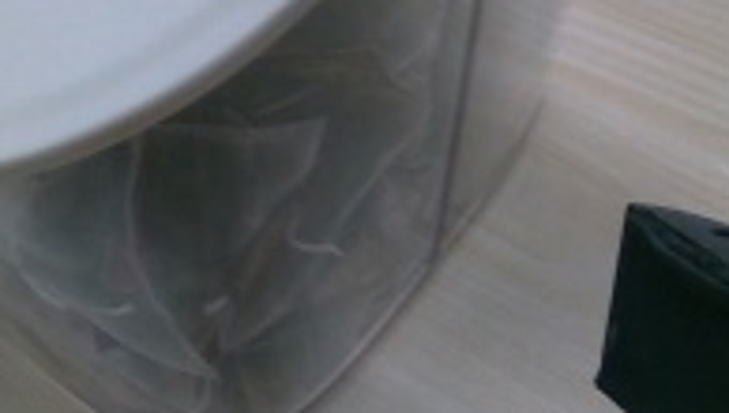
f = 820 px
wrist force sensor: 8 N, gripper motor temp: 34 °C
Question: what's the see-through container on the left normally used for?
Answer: It's normally used for holding or storing things while keeping them visible.

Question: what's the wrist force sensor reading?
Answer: The wrist force sensor reads 8 N.

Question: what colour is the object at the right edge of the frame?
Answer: black

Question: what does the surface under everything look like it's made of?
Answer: light wood or wood-effect laminate

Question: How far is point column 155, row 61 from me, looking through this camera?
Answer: 7.9 cm.

